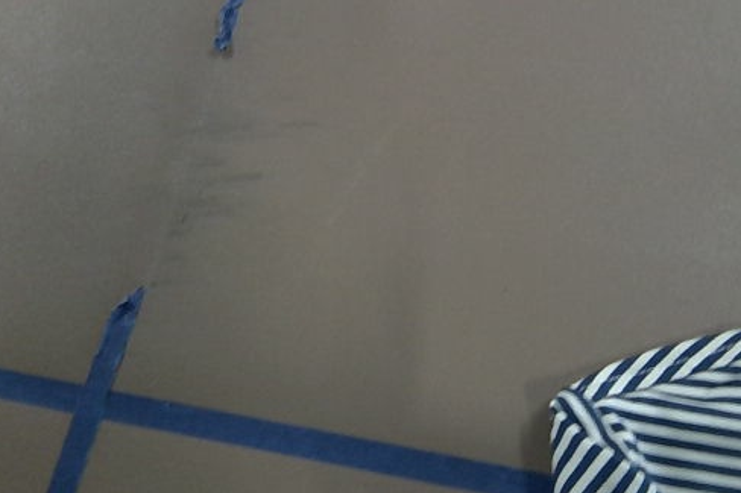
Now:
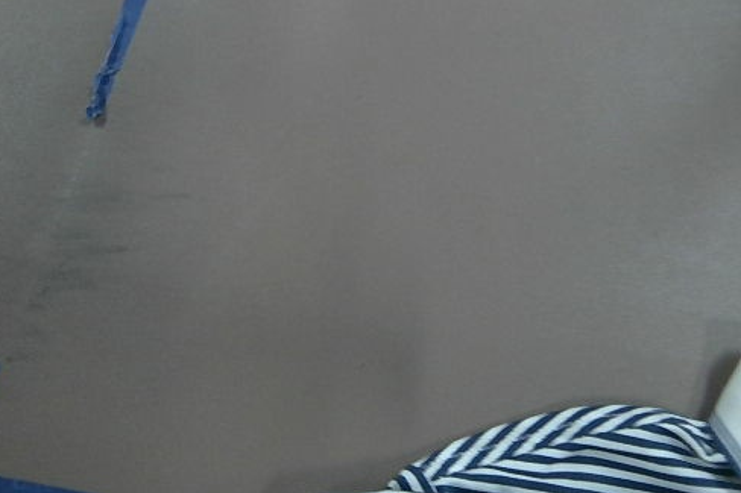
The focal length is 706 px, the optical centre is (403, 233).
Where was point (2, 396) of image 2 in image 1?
[149, 320]
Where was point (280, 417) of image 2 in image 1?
[425, 341]
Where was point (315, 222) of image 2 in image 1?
[448, 148]
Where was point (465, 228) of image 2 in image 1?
[603, 152]
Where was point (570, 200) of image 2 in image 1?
[712, 122]
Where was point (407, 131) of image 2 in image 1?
[537, 56]
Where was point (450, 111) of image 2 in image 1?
[579, 35]
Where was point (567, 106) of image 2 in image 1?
[702, 28]
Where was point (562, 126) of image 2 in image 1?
[698, 48]
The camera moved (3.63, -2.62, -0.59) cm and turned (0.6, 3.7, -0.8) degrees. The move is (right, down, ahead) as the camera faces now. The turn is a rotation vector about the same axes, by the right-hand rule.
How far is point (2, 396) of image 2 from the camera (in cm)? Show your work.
In image 1: (149, 320)
Lens distortion: small
Without the rotation = (149, 320) rotated by (-0.6, -3.7, 0.8) degrees = (95, 326)
Shift in x = 95 - 2 = 93 px
Pixels from centre = 95 - 403 = -308 px
Depth = (focal length * move right - pixels from centre * move ahead) / shift = (706 * 3.63 - (-308) * (-0.59)) / 93 = (2562.78 - 181.72) / 93 = 2381.06 / 93 = 25.6 cm
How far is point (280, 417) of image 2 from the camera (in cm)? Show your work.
In image 1: (425, 341)
Lens distortion: small
Without the rotation = (425, 341) rotated by (-0.6, -3.7, 0.8) degrees = (378, 349)
Shift in x = 378 - 280 = 98 px
Pixels from centre = 378 - 403 = -25 px
Depth = (focal length * move right - pixels from centre * move ahead) / shift = (706 * 3.63 - (-25) * (-0.59)) / 98 = (2562.78 - 14.75) / 98 = 2548.03 / 98 = 26.0 cm
